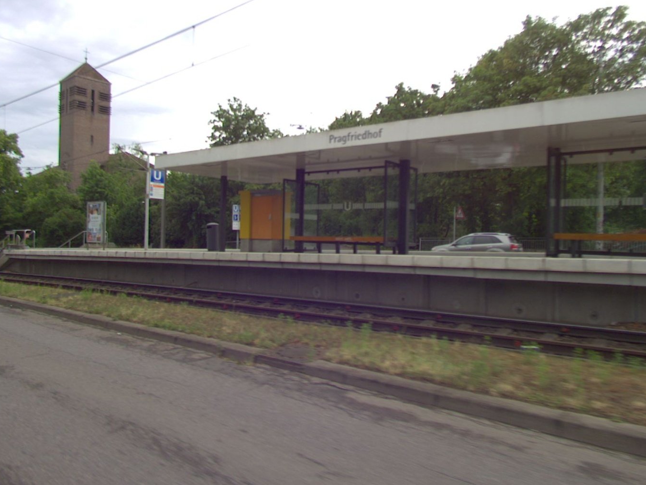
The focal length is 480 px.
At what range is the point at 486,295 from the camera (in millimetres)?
9430

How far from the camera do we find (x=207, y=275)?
1444cm

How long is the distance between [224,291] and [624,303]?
385 inches

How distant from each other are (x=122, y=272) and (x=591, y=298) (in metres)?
15.0

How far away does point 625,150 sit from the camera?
10.0 m

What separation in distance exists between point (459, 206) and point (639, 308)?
26.2 m

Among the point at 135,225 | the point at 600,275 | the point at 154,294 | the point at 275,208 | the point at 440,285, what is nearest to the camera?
the point at 600,275

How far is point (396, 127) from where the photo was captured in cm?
1017

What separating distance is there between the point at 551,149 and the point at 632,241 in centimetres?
245

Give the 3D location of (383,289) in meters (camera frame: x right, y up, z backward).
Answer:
(1.35, -1.02, -10.79)

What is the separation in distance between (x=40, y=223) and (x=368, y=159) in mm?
67683

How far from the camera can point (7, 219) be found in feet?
208

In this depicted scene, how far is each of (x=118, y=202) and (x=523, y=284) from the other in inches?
2693

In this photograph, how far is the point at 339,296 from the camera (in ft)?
37.9

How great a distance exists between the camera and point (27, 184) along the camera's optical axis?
6518cm

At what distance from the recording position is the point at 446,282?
992cm

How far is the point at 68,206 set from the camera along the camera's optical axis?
67.6 metres

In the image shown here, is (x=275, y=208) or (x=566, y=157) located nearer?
(x=566, y=157)

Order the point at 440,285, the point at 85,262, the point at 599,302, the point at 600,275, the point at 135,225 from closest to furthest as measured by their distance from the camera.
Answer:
1. the point at 600,275
2. the point at 599,302
3. the point at 440,285
4. the point at 85,262
5. the point at 135,225

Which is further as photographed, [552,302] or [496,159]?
[496,159]

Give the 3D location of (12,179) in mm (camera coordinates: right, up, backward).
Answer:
(-46142, 9032, -68557)

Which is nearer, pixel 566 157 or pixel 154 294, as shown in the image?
pixel 566 157

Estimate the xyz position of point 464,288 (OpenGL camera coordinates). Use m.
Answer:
(2.80, -0.89, -9.65)
